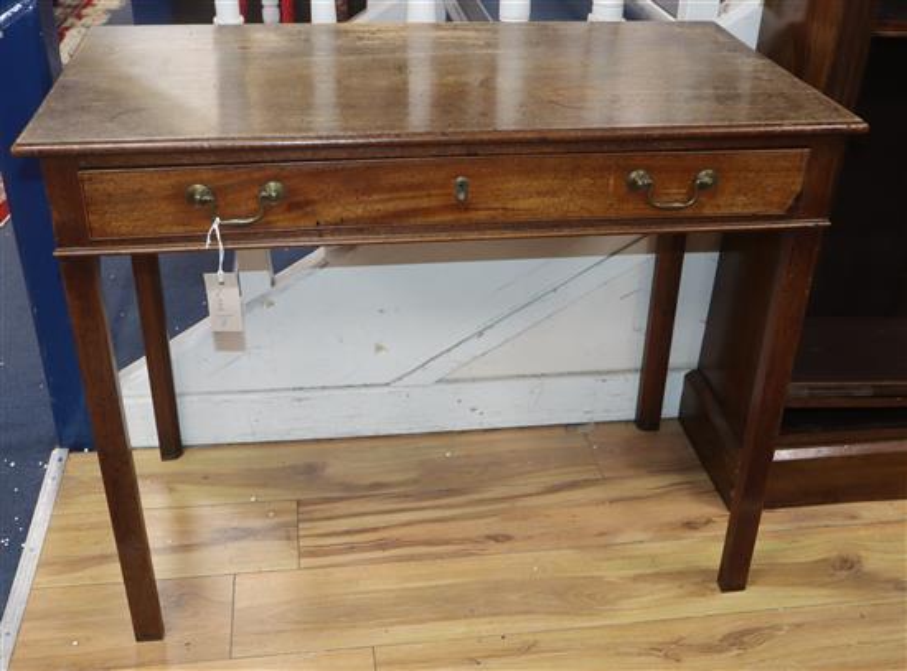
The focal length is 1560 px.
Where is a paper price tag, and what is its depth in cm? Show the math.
Location: (225, 302)
Edges: (215, 272), (230, 332)
Apparent size = sqrt((230 - 215)**2 + (332 - 272)**2) = 62 px
True size ~ 8.6 cm
Distance from the camera = focal length * true size / apparent size = 1560 * 8.6 / 62 = 216.4 cm
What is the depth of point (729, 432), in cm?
223.2
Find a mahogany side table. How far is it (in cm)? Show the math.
Location: (437, 182)
Edges: (48, 182), (833, 182)
Apparent size = 833 - 48 = 785 px
True size ~ 88.0 cm
Distance from the camera = focal length * true size / apparent size = 1560 * 88.0 / 785 = 174.9 cm
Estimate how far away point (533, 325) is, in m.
2.329
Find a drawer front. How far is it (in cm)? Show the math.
Location: (447, 190)
Edges: (86, 205), (798, 180)
Apparent size = sqrt((798 - 86)**2 + (205 - 180)**2) = 712 px
True size ~ 78.6 cm
Distance from the camera = focal length * true size / apparent size = 1560 * 78.6 / 712 = 172.2 cm
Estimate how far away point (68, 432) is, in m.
2.315
